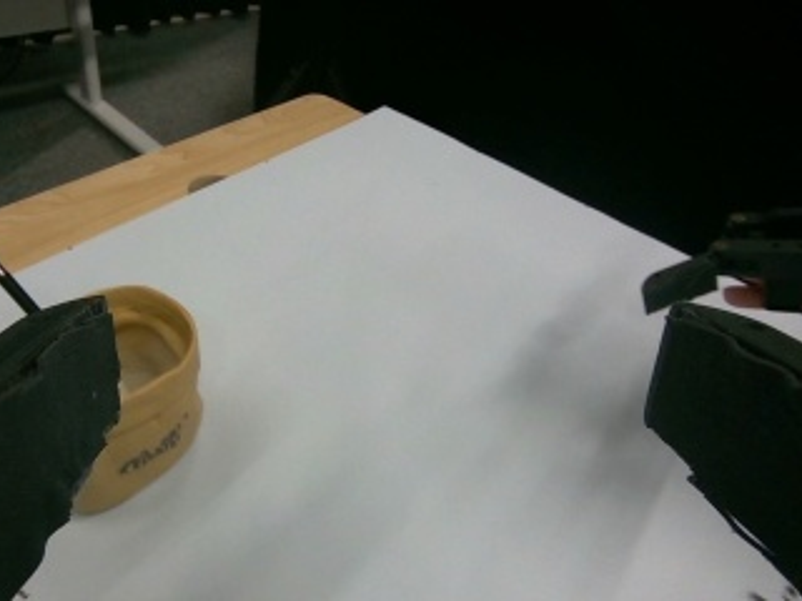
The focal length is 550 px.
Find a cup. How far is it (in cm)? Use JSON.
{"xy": [141, 399], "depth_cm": 22.5}
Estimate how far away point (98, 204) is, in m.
0.457
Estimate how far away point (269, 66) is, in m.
1.499
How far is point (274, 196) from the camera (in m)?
0.469
